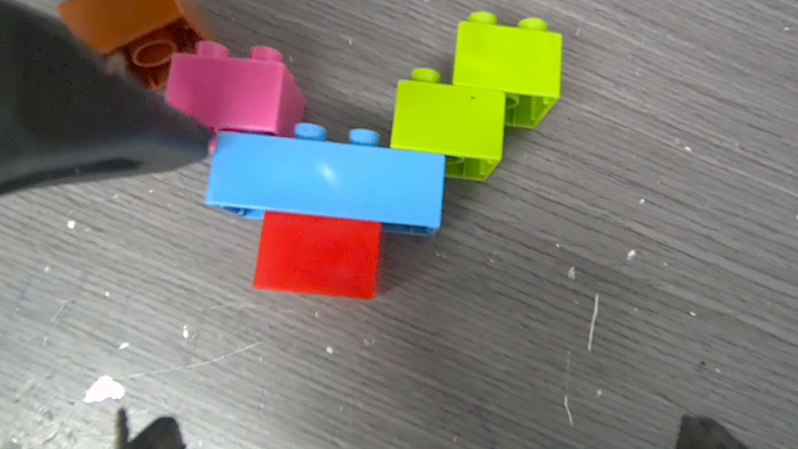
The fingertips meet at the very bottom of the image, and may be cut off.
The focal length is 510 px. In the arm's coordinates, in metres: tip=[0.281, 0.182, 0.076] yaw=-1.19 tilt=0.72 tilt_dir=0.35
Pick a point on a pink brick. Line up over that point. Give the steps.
Pink brick: at (237, 93)
Where the gripper would land: (450, 384)
Offset right in the picture ≈ -0.058 m
Offset up in the picture ≈ 0.073 m
Picture right, in the arm's axes = (cos(yaw), sin(yaw)) = (cos(-1.19), sin(-1.19)) = (0.372, -0.928)
Picture up, in the arm's axes = (-sin(yaw), cos(yaw)) = (0.928, 0.372)
Move = offset right · picture right + offset up · picture up = -0.058 · (0.372, -0.928) + 0.073 · (0.928, 0.372) = (0.046, 0.081) m
Goal = tip + move = (0.281, 0.182) + (0.046, 0.081) = (0.327, 0.263) m
Length of the move = √(0.046² + 0.081²) = 0.093 m
Lined up before the move (within 0.02 m)? 0.093 ≥ 0.02, so no
